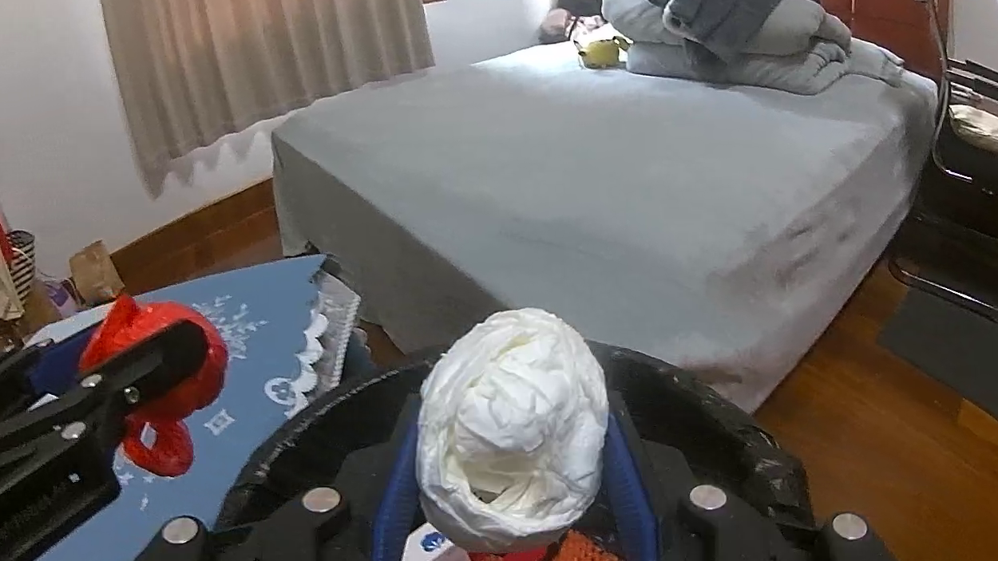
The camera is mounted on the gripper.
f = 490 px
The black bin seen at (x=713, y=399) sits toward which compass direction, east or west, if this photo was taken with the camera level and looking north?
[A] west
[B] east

[B]

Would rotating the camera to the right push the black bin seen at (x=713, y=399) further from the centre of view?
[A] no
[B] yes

[A]

